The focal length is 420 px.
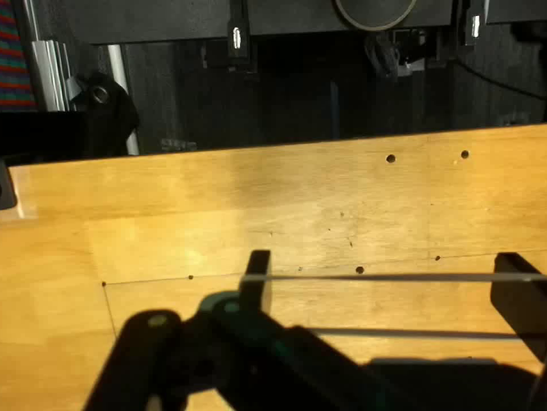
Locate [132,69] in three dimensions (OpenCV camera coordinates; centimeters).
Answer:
(-36.9, -35.9, 113.8)

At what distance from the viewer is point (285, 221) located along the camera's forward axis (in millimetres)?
474

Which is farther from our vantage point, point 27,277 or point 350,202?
point 27,277

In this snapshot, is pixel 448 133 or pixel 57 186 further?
pixel 57 186

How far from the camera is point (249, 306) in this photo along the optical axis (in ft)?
0.39

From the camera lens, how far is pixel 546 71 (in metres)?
1.04

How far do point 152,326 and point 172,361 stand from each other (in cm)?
1.0

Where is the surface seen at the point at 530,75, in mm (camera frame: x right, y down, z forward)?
(670, -341, 1047)

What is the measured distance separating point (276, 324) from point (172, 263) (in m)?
0.41

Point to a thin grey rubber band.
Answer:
(383, 278)

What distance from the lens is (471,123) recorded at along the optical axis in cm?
109.4

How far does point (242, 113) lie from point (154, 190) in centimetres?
69.0

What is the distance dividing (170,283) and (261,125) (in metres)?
0.71

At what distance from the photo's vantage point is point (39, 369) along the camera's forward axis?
0.55 m

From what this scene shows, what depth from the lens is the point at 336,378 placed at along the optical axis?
0.266ft

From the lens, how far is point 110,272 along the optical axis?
1.665 ft

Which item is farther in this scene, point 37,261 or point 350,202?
point 37,261

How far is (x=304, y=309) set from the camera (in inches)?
19.45
